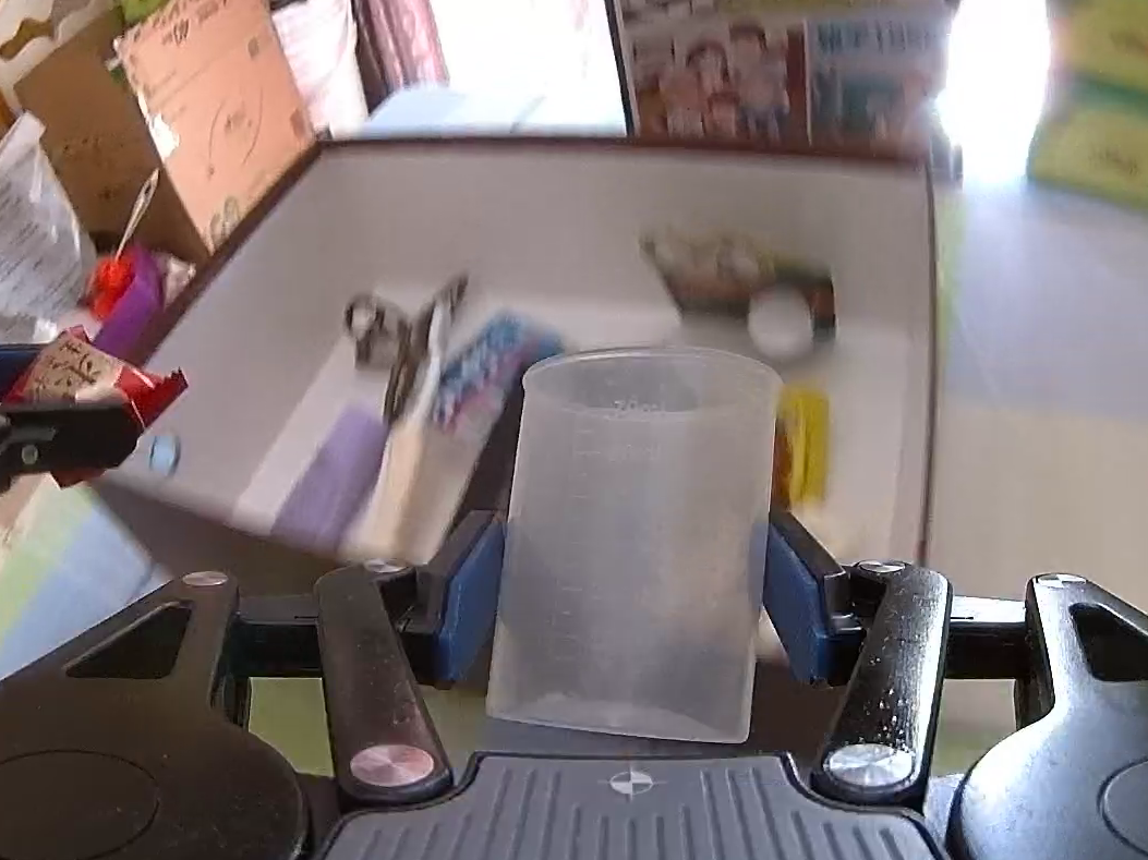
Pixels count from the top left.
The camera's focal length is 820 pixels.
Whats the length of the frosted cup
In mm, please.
60 mm
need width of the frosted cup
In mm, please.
40 mm
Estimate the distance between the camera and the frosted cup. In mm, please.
120 mm
